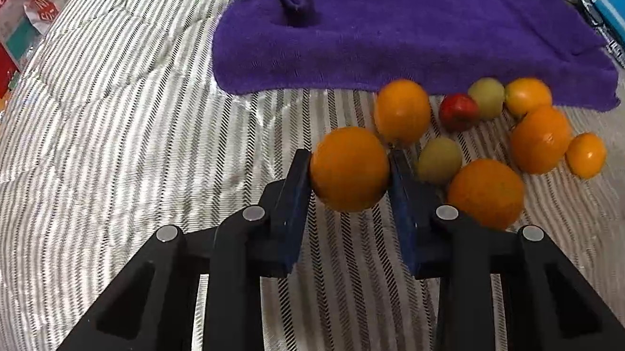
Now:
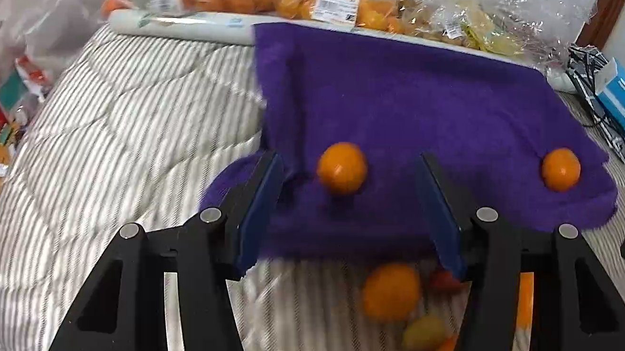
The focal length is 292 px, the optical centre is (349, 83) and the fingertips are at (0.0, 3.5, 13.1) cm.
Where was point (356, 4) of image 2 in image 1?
out of view
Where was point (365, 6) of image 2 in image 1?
out of view
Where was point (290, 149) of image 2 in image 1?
out of view
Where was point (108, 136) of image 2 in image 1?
[125, 16]
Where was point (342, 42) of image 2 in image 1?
out of view
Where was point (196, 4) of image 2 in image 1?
out of view
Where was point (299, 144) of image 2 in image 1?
out of view
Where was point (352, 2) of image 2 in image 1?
out of view
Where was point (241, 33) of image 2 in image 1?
out of view
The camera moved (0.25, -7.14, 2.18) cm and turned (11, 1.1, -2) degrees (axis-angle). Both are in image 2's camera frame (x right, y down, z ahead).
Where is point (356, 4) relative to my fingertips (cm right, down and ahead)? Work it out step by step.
Same point in image 1: out of view, so can't triangulate
Depth ≈ 35.0 cm
Right of the camera ≈ 0.9 cm
Down from the camera ≈ -9.8 cm
Offset = (right, down, depth) − fingertips = (0.9, -9.8, 35.0) − (0.0, 3.5, 13.1) = (0.9, -13.3, 21.9) cm
Would the fingertips close on that exact spot? no
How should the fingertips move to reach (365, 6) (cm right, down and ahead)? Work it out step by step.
Same point in image 1: out of view, so can't triangulate
Depth ≈ 35.9 cm
Right of the camera ≈ 2.0 cm
Down from the camera ≈ -9.7 cm
Offset = (right, down, depth) − fingertips = (2.0, -9.7, 35.9) − (0.0, 3.5, 13.1) = (2.0, -13.2, 22.8) cm
Would the fingertips close on that exact spot? no
